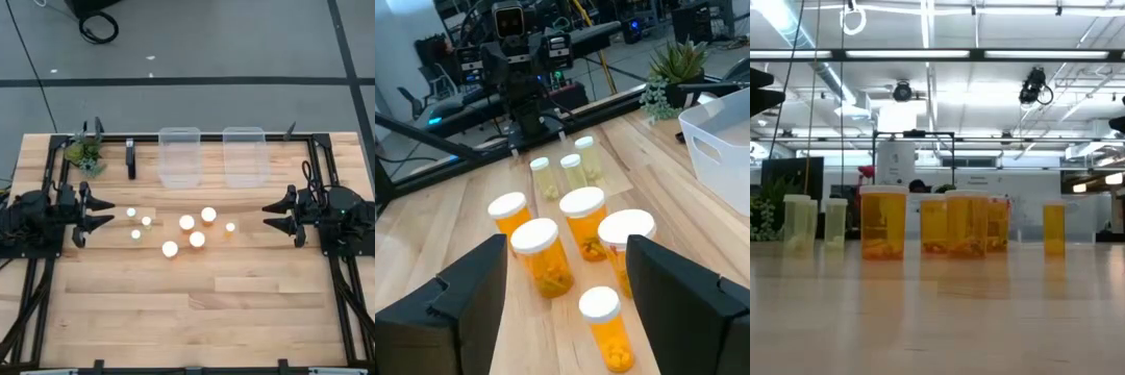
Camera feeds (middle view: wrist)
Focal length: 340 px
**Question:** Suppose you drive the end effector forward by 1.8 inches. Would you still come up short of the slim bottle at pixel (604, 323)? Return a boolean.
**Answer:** True

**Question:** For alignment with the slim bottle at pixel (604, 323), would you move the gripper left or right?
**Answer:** right

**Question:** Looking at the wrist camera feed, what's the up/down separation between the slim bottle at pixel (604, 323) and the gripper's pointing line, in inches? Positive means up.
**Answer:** -4.0

